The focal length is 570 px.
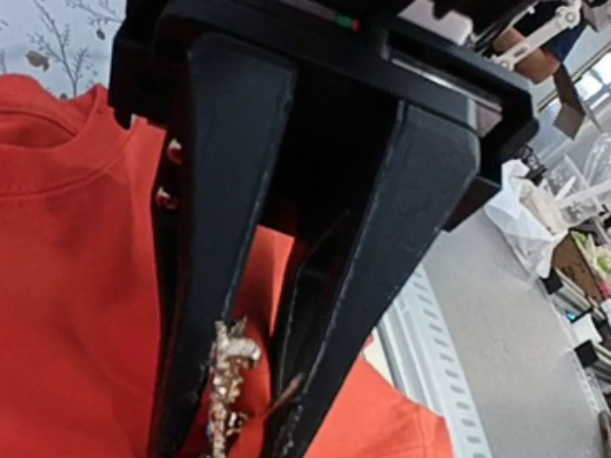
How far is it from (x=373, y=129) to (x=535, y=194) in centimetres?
61.3

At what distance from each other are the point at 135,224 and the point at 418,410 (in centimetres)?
16.7

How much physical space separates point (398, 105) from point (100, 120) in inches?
5.73

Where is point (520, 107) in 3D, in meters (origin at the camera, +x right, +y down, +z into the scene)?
(0.053, -0.029, 0.131)

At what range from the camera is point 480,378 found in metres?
0.369

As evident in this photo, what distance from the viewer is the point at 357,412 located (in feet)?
0.778

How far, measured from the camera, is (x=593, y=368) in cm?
64.7

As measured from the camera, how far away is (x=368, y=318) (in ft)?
0.333

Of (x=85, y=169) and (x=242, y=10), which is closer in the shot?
(x=242, y=10)

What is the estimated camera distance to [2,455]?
11.4cm

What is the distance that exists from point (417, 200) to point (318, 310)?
1.09 inches

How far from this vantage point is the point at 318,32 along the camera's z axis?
0.111 meters

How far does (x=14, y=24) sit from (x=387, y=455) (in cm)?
25.2

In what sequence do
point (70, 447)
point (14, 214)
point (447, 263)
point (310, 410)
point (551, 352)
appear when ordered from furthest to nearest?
point (551, 352), point (447, 263), point (14, 214), point (70, 447), point (310, 410)

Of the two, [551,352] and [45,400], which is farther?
[551,352]

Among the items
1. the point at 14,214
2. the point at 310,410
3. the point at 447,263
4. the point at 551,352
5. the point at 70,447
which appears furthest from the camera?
the point at 551,352

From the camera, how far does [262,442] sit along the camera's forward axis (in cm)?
10.0

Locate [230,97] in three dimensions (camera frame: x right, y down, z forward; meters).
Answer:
(-0.013, -0.024, 0.100)

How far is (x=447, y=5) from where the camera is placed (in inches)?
3.39

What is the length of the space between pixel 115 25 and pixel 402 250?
0.254 m

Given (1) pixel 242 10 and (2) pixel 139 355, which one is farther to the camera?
(2) pixel 139 355

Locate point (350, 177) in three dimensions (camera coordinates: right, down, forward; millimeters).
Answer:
(10, -11, 122)

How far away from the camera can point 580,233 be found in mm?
2337
